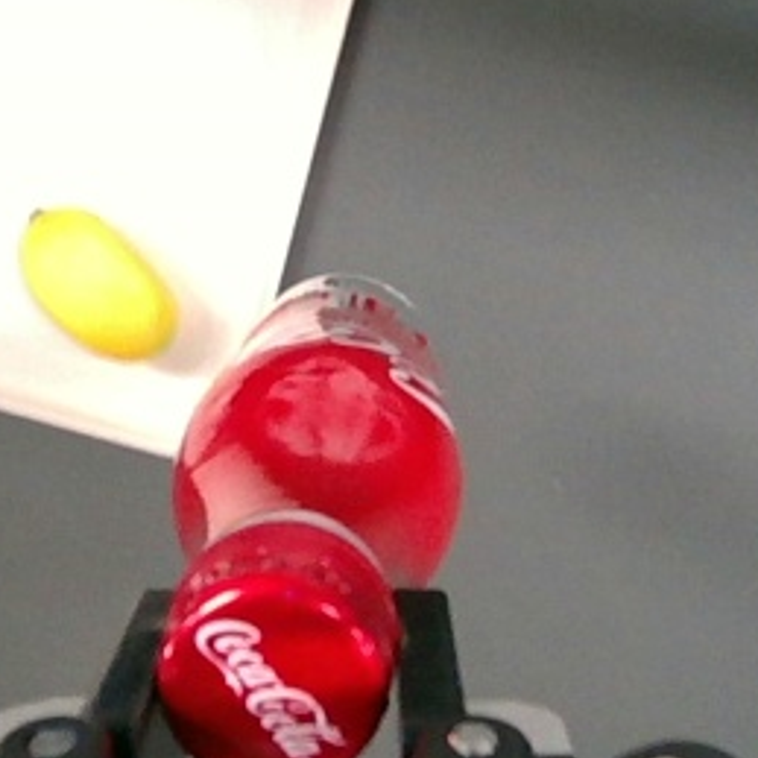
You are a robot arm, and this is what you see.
Of the yellow fruit located at (89, 279) and the bottle located at (317, 481), how many sit further right in the photo than the bottle located at (317, 481): one or none?
none
If you cut out the bottle located at (317, 481) and the yellow fruit located at (89, 279) and pasted them in a row keeping their left-to-right order, which would be leftmost, the yellow fruit located at (89, 279) or the bottle located at (317, 481)?
the yellow fruit
